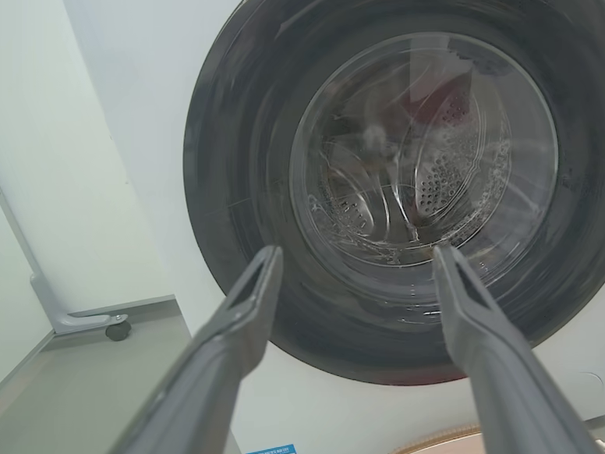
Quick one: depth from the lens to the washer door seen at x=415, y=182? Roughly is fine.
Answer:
449 millimetres
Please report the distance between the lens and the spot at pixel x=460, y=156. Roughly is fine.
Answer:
433 millimetres
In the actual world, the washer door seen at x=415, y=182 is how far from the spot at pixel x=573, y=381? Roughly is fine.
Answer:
394 millimetres
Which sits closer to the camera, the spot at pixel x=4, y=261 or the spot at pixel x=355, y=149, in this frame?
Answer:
The spot at pixel x=355, y=149
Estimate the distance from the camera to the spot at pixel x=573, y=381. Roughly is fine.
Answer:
506 millimetres
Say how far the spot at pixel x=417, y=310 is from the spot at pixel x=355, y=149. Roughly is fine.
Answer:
208 millimetres
